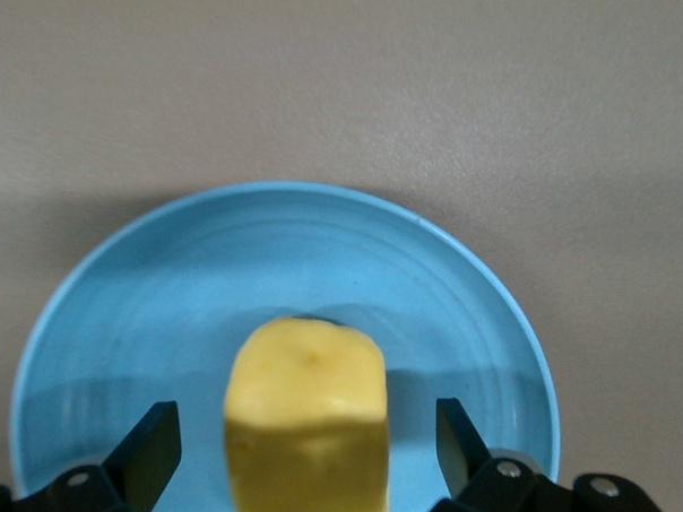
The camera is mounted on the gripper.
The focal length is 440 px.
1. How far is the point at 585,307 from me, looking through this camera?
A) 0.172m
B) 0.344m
A
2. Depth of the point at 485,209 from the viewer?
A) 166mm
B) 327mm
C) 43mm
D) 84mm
A
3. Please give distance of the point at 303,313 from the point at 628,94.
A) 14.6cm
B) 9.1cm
A
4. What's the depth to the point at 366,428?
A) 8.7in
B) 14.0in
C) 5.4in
C
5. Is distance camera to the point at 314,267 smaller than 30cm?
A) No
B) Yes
B
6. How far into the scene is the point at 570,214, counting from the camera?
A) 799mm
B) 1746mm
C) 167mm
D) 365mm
C
